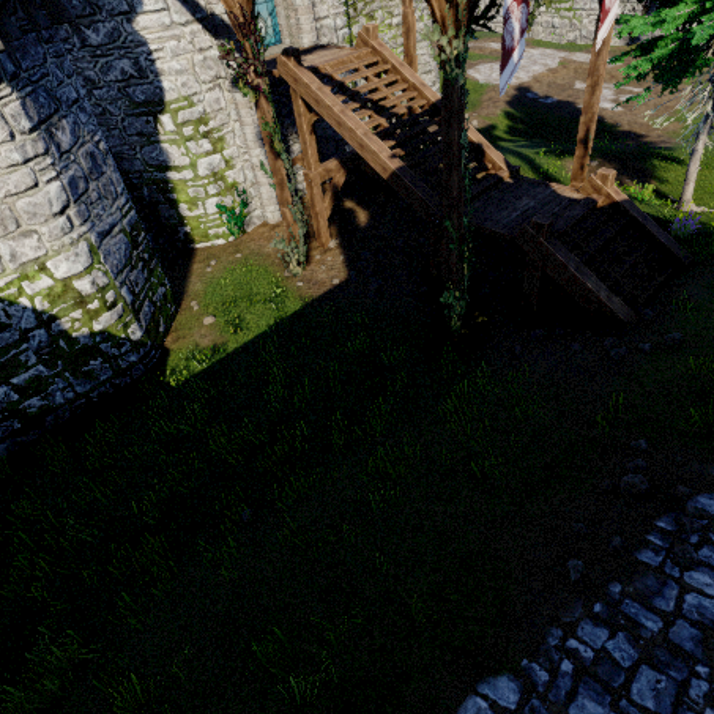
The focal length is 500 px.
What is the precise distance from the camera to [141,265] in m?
13.4

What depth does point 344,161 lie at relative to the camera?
1607 cm

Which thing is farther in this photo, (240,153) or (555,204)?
(240,153)

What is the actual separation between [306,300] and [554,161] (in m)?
9.66

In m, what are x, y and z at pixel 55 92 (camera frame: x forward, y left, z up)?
(10.69, 6.05, 5.36)

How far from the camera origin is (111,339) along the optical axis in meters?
12.4

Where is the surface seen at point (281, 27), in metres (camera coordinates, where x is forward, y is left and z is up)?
(16.44, 2.36, 10.52)

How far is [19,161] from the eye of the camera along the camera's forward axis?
9.79m

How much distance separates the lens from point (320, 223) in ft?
53.7

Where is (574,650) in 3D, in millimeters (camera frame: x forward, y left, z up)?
(4751, -2128, -2855)

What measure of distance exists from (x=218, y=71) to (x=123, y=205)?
5.81 metres

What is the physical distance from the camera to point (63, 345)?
11717mm

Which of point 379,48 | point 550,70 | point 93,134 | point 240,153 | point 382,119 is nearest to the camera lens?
point 93,134

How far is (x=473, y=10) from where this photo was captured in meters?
7.96

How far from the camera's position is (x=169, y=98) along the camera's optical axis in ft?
49.8

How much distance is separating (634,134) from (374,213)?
40.2 feet

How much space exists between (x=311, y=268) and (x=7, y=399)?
868 cm

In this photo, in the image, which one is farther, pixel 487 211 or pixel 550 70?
pixel 550 70

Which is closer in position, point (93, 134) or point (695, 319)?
point (695, 319)

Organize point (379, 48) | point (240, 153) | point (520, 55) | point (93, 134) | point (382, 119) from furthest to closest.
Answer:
point (240, 153), point (379, 48), point (382, 119), point (93, 134), point (520, 55)

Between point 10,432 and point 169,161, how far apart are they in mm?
9309

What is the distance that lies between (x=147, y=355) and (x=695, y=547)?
40.7 ft

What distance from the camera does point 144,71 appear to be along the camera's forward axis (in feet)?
48.3
